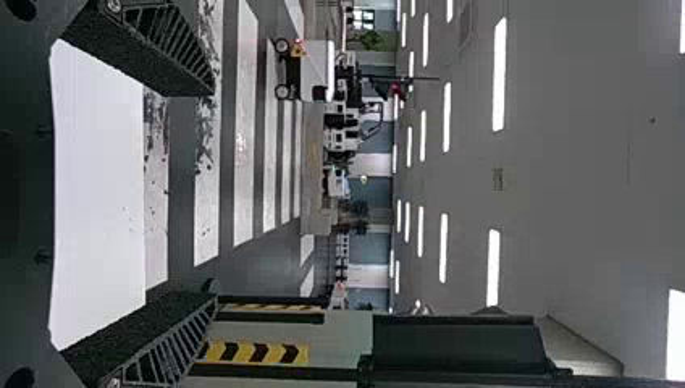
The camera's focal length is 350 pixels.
depth at the spot at (500, 65) (feet) = 13.2
the spot at (302, 28) depth estimate (feet) = 20.4
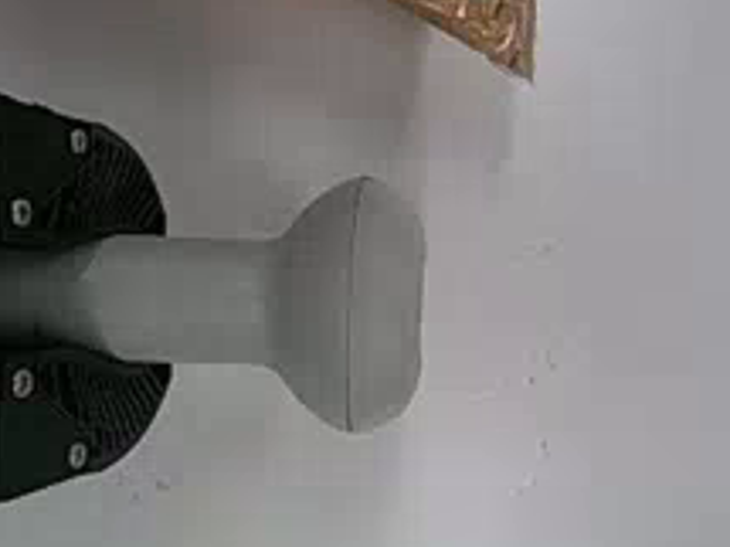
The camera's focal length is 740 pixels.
depth at the spot at (517, 531) (feet) = 1.0
the spot at (504, 446) depth estimate (feet) = 1.0
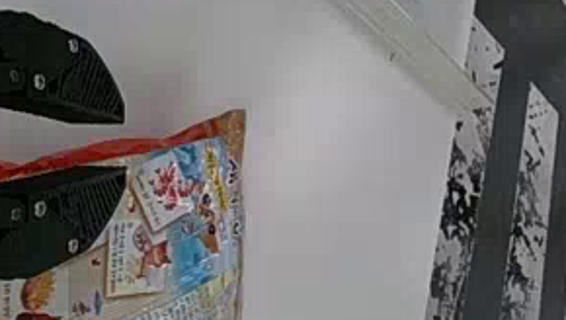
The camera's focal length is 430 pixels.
depth at the spot at (506, 34) (feet) = 7.8
the spot at (565, 143) depth estimate (feet) = 9.1
